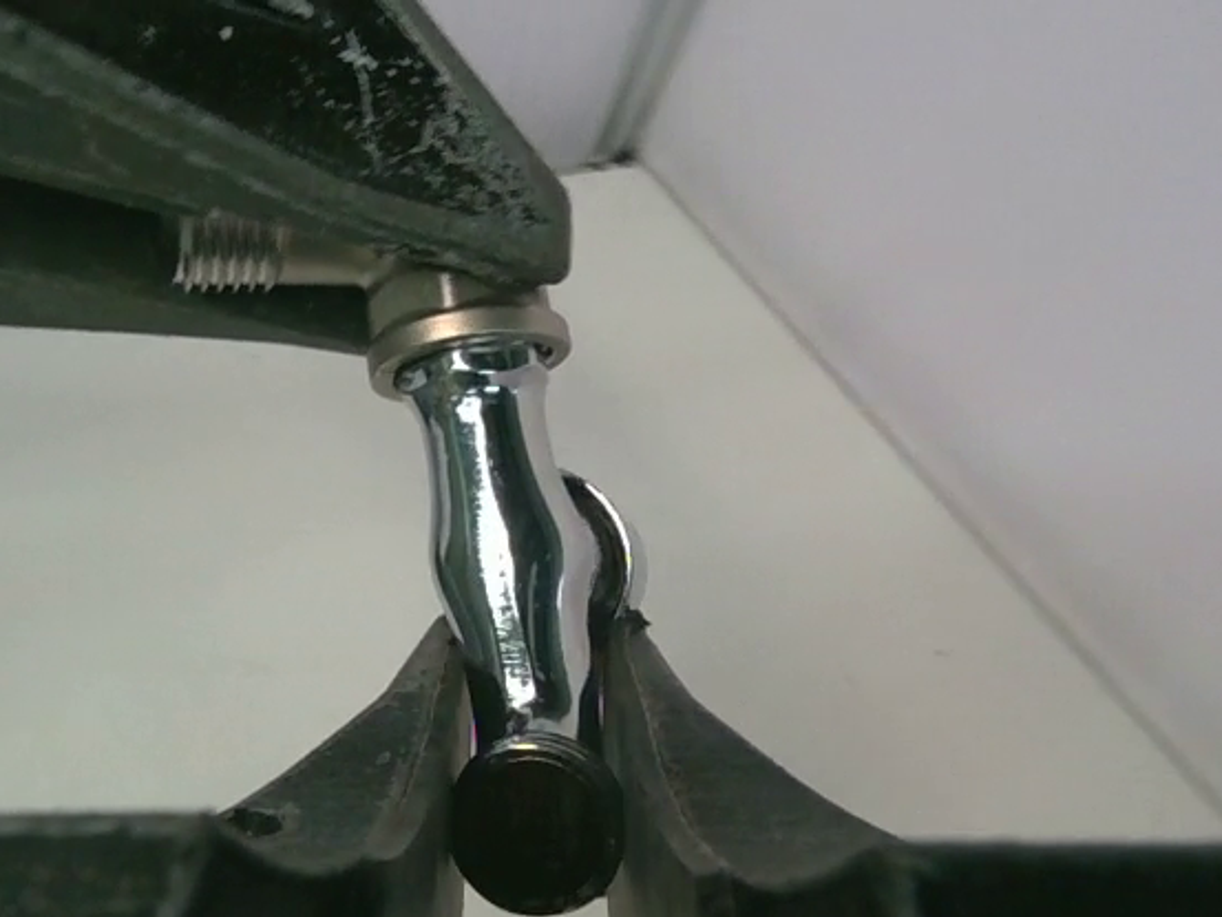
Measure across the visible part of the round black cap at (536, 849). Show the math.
True span ≈ 2.0 cm
Endpoints: (536, 732), (536, 915)
Span in pixels = 915 − 732 = 183 px
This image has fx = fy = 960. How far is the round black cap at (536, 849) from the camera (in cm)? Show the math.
Depth = focal length × true span / span in pixels = 960 × 2.0 / 183 = 10.5 cm
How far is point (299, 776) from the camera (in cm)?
8.7
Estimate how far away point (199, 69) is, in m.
0.091
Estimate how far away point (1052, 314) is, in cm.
60.4
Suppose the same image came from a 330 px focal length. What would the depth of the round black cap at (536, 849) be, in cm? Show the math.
Depth = focal length × true span / span in pixels = 330 × 2.0 / 183 = 3.6 cm
